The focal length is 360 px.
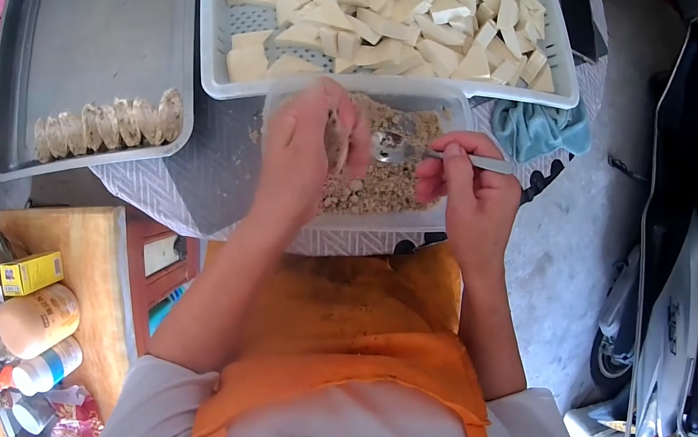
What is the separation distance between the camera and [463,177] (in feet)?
0.86

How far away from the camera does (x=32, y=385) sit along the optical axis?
358 mm

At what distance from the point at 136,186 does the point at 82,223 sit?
24.1 centimetres

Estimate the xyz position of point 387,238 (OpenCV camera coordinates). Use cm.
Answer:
(4.7, 2.3, 42.4)

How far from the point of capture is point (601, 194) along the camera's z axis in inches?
45.82

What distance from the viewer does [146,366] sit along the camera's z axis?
0.26 m

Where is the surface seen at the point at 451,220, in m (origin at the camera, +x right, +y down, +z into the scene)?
(0.080, 0.001, 0.269)

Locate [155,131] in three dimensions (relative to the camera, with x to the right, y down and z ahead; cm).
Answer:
(-21.5, -10.5, 35.5)

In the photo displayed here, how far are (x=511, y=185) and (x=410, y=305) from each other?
0.22 metres

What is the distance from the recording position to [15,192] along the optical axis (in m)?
0.95

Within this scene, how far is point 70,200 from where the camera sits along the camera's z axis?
1.00 meters

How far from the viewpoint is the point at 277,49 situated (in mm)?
378

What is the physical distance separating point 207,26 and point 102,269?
0.45 meters

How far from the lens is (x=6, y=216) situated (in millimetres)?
484

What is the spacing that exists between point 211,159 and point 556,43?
48.7 cm

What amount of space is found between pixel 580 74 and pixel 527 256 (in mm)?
873

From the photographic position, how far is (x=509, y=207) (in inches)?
10.30

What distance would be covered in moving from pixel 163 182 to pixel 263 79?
17.2 cm
